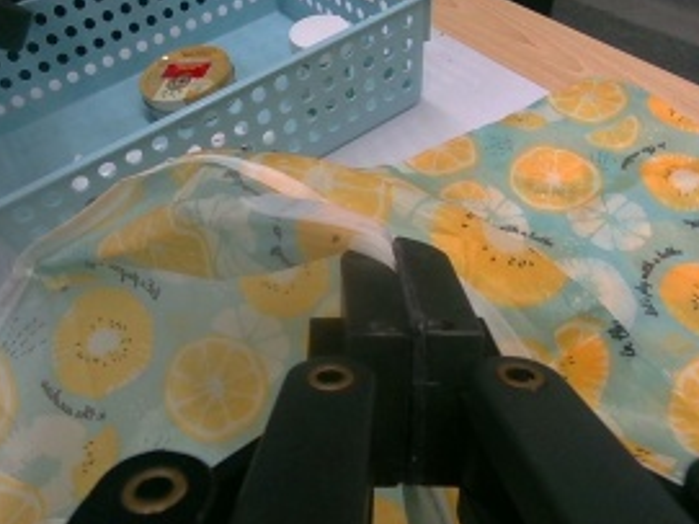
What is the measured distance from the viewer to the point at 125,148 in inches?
10.81

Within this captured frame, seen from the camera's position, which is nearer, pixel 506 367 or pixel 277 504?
pixel 277 504

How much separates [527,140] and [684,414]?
179 millimetres

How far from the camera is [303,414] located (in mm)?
67

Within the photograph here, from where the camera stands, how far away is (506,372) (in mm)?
76

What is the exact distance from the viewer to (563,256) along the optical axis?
293 millimetres

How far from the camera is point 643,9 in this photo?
160.0cm

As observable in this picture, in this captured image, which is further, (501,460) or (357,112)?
(357,112)

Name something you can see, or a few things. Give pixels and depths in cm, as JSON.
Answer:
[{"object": "lemon-print bag", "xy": [591, 243], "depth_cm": 29.5}]

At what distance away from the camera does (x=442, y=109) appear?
38.9cm

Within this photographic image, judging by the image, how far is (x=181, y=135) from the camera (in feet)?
0.959

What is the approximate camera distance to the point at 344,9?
1.369 feet

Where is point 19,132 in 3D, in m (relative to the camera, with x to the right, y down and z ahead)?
(-0.254, -0.099, 0.424)

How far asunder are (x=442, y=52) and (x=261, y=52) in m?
0.146

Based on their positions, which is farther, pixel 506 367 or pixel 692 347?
pixel 692 347

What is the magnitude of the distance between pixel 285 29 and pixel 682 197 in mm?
332

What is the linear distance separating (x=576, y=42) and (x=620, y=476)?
0.474m

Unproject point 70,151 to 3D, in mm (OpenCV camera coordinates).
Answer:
(-203, -81, 403)
